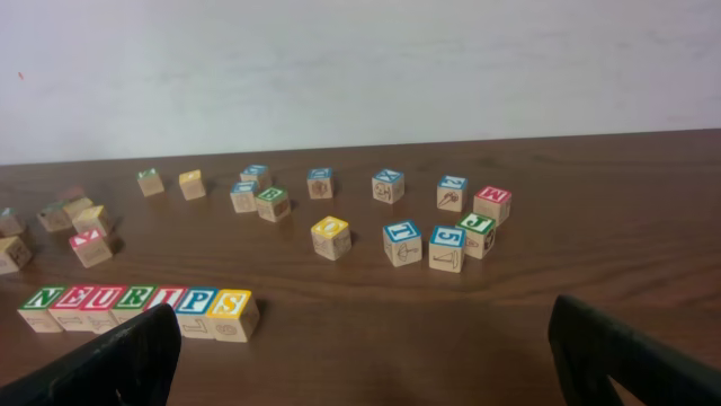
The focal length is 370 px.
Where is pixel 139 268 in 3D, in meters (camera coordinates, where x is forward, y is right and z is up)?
(0.403, -0.242, -0.075)

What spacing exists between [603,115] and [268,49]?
0.530m

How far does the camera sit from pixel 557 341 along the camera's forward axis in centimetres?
9.1

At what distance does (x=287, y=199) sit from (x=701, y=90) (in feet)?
2.020

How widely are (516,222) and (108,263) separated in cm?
46.5

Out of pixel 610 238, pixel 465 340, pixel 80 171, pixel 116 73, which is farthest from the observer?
pixel 80 171

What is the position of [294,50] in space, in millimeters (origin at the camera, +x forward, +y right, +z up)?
(564, -96, 234)

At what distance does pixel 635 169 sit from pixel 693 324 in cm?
26.6

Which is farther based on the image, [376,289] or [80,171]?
[80,171]

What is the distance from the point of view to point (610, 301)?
0.979ft

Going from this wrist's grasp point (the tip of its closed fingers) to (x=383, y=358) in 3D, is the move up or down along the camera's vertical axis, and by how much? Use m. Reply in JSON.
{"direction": "down", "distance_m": 0.084}

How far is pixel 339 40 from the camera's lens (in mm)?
549

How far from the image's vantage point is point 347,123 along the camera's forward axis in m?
0.615

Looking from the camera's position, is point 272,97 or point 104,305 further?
point 272,97

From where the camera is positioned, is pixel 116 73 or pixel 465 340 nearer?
pixel 465 340

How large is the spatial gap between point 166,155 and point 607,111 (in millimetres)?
760

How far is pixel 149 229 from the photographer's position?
0.472 metres

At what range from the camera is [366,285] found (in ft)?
1.128

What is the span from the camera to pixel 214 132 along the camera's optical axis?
2.137ft

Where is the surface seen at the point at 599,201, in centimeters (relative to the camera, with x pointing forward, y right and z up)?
(42.2, 28.3, 0.0)

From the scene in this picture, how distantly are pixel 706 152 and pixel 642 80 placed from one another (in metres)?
0.131

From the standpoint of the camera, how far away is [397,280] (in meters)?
0.346

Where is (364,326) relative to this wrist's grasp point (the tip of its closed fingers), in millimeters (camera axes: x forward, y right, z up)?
(209, 6, -69)

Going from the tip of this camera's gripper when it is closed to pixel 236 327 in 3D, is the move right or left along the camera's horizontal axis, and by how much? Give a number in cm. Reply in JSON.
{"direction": "left", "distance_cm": 9.7}

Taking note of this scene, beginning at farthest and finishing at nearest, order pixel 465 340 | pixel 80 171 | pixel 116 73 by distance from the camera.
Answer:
1. pixel 80 171
2. pixel 116 73
3. pixel 465 340

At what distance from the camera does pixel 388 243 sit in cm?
36.2

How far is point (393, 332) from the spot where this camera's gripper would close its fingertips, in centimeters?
21.5
